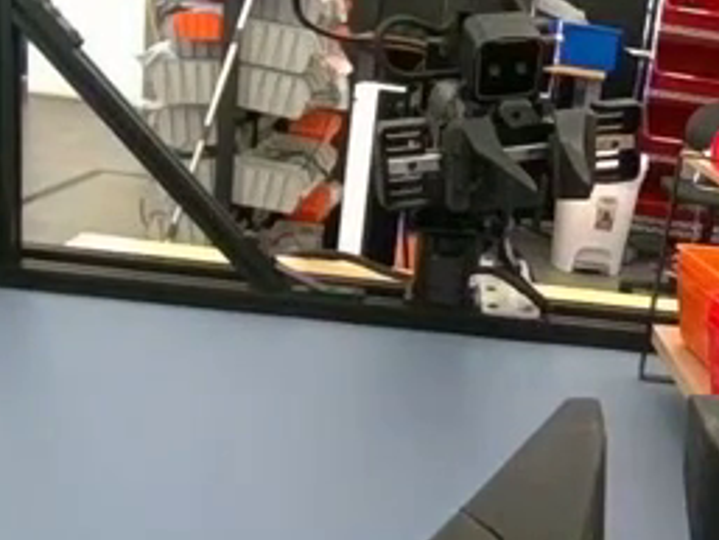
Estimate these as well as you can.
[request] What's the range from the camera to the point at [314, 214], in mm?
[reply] 2957 mm
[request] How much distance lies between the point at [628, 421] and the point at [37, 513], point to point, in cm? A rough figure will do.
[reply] 36 cm
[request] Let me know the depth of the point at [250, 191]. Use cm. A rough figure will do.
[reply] 277 cm
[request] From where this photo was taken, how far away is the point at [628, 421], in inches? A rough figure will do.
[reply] 23 in
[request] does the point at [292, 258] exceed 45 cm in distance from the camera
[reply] yep
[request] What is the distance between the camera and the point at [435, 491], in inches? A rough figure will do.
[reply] 20 in
